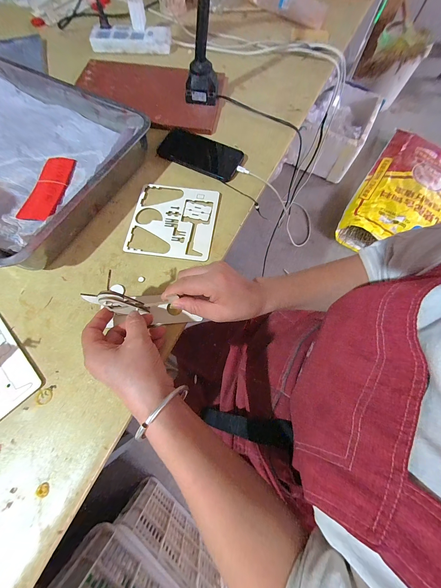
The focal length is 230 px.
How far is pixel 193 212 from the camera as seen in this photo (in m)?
0.409

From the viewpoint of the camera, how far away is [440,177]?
1.316m

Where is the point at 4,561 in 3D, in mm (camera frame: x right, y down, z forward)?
(-228, 282, 243)

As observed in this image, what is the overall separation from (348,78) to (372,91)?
0.884 feet

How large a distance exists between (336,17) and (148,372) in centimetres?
105.1

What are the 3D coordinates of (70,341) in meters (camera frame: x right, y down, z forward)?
(-0.215, 0.068, 0.330)

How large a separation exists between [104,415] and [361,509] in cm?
28.0

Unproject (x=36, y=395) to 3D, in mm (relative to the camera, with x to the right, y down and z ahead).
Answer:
(-241, 133, 301)

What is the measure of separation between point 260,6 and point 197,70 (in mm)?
469

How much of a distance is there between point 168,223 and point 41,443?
35.3 centimetres

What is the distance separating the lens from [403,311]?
0.192 meters

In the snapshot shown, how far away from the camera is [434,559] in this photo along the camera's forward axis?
126 millimetres

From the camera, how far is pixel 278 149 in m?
0.473

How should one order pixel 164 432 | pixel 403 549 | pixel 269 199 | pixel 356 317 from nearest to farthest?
1. pixel 403 549
2. pixel 164 432
3. pixel 356 317
4. pixel 269 199

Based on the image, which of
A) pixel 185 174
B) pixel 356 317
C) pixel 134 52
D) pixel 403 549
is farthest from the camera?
pixel 134 52

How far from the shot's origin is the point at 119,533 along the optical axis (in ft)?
1.850

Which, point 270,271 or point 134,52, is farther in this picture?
point 270,271

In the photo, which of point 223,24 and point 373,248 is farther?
point 223,24

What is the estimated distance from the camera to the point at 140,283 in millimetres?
362

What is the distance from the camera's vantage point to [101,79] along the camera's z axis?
1.706 ft

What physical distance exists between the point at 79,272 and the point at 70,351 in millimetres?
123

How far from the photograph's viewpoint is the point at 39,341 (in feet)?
1.079

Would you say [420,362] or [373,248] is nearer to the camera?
[420,362]
